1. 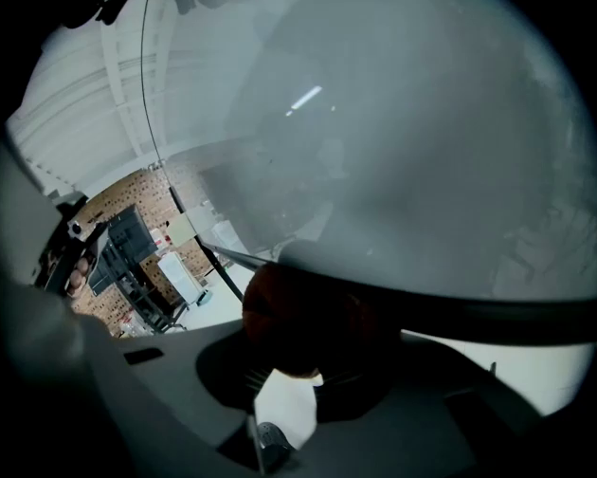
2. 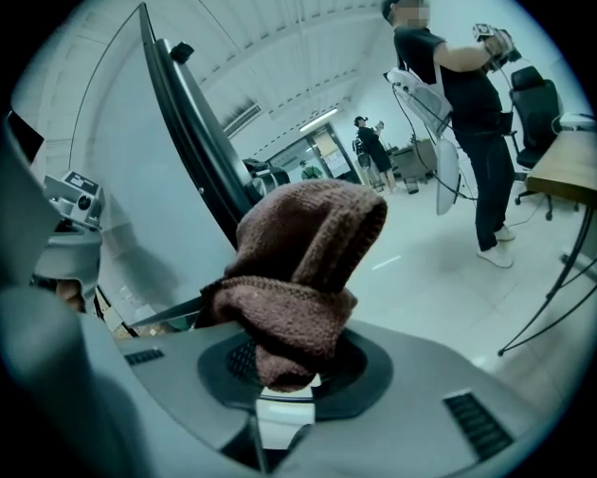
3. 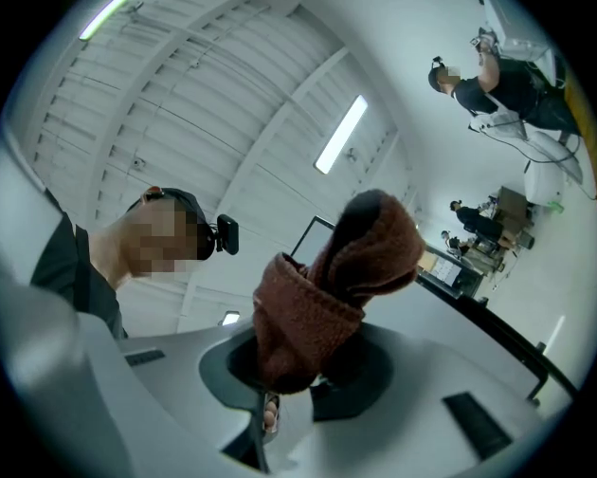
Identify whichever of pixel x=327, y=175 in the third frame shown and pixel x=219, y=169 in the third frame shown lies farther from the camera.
pixel x=327, y=175 in the third frame shown
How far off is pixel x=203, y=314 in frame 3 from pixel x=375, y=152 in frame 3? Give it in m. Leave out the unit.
4.11
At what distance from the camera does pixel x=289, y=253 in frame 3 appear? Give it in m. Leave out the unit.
2.23
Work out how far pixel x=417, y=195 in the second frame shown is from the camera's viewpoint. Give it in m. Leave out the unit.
1.88
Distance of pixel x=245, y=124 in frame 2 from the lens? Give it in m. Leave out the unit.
2.14
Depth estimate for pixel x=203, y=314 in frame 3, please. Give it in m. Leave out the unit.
1.95
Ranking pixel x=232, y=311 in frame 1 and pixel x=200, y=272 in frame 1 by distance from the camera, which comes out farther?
pixel x=200, y=272 in frame 1
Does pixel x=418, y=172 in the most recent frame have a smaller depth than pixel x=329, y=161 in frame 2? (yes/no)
Yes
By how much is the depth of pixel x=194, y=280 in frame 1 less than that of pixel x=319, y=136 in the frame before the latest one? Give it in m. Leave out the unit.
2.25
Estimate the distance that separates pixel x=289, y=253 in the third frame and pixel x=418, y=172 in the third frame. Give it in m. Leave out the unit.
3.39
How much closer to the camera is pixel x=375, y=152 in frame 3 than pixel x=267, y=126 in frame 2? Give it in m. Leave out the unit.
0.87
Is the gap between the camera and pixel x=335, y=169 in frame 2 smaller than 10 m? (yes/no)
Yes
